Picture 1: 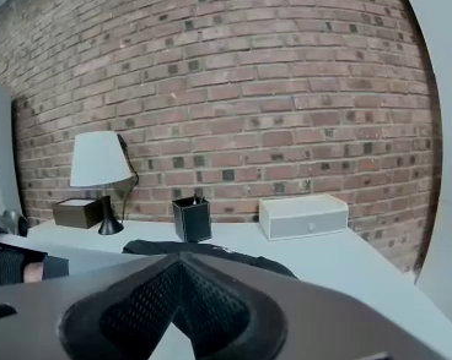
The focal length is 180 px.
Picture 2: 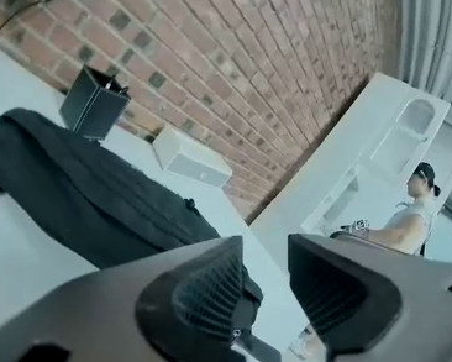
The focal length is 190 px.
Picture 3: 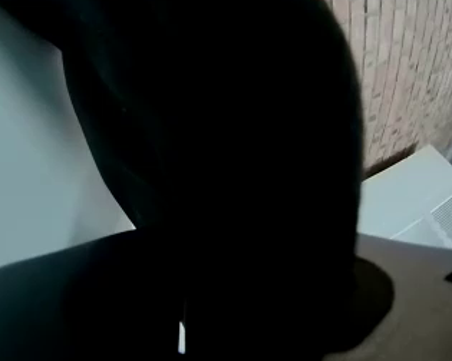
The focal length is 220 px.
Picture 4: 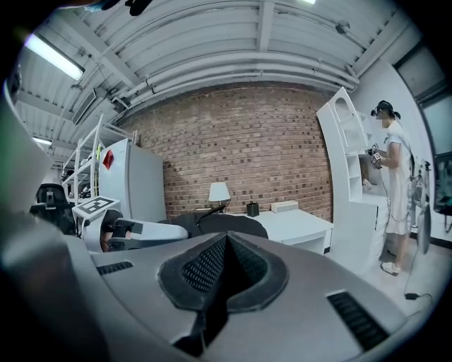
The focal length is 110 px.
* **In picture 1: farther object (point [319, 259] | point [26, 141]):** Point [26, 141].
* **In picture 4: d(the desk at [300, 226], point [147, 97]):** 245.4 cm.
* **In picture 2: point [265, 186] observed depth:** 120.0 cm.
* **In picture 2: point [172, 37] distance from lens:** 42.6 cm.
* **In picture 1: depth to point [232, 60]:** 60.1 cm.
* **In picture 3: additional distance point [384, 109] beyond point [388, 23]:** 30.1 cm.
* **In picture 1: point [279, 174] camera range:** 67.9 cm.
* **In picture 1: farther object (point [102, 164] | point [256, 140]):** Point [256, 140].
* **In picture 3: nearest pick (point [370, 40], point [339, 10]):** Point [339, 10].
